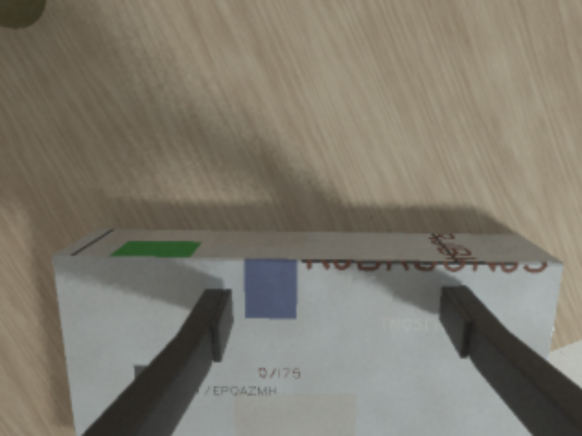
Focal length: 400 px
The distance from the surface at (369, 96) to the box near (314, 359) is 10.6 centimetres.
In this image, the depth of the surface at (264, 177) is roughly 17.0 centimetres.
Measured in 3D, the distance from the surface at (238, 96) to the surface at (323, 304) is 8.9 centimetres.
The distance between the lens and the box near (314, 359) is 15.7 centimetres.
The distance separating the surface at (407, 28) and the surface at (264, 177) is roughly 8.4 centimetres.
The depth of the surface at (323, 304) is 15.0 centimetres.
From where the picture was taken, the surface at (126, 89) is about 16.3 centimetres away.
